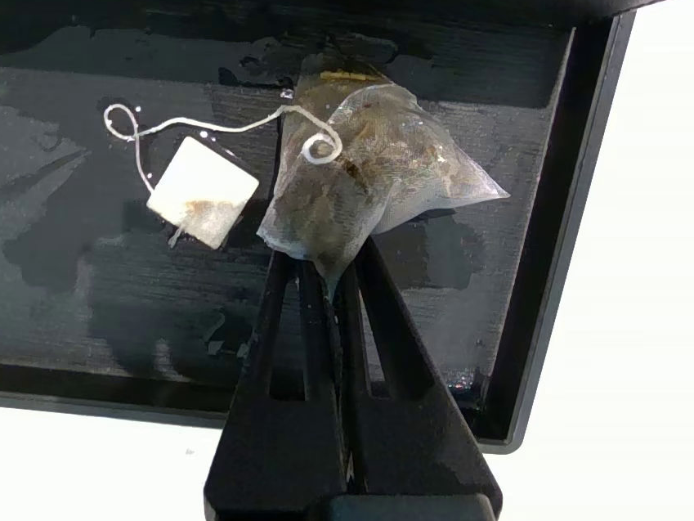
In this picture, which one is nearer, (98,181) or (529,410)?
(98,181)

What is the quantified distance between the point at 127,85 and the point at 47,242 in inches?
1.79

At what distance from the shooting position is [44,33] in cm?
11.6

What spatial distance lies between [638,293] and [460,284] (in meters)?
0.055

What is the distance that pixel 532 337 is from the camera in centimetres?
14.8

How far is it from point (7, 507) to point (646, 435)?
0.668ft

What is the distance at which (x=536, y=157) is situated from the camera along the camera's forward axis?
14.2cm

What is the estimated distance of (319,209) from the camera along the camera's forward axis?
0.108m

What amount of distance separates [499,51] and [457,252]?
0.050 metres

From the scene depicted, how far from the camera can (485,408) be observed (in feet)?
0.524

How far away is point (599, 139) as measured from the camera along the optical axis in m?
0.136

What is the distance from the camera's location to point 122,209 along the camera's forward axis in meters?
0.130

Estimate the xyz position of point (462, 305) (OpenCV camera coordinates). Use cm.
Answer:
(3.1, 1.2, 15.0)

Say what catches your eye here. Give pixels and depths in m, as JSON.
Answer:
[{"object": "wet tea bag", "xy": [375, 170], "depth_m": 0.104}]

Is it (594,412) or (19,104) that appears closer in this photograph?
(19,104)

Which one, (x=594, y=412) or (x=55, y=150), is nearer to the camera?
(x=55, y=150)

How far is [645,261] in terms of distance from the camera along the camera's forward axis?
0.160 metres

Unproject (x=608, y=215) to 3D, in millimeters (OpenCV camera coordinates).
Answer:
(71, -12, 155)
